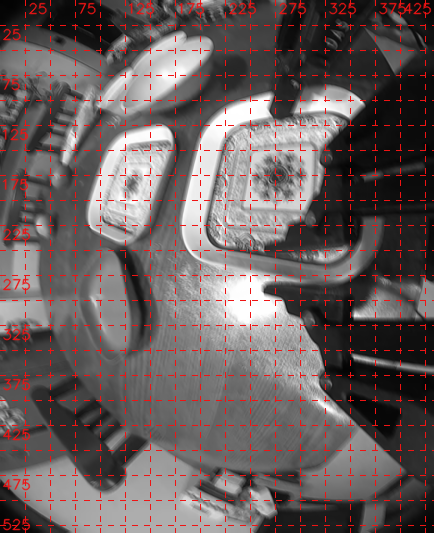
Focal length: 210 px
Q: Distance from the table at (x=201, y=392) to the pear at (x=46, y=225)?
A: 0.49 m
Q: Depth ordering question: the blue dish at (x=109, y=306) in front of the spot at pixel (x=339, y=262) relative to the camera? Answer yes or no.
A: No
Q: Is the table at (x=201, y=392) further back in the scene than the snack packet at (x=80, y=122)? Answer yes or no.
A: No
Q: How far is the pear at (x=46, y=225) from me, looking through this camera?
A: 0.36 m
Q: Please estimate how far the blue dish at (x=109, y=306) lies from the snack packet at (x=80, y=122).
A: 0.44 m
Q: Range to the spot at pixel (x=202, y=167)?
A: 0.16 m
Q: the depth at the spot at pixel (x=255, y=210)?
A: 0.14 m
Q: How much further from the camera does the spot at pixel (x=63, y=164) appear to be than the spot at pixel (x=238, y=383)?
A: 0.17 m
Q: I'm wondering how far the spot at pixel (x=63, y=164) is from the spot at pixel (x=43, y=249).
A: 0.28 m
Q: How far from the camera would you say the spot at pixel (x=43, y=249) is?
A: 0.45 m
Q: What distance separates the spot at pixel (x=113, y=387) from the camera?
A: 0.26 m
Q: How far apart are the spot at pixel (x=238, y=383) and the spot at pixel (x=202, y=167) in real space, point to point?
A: 0.20 m
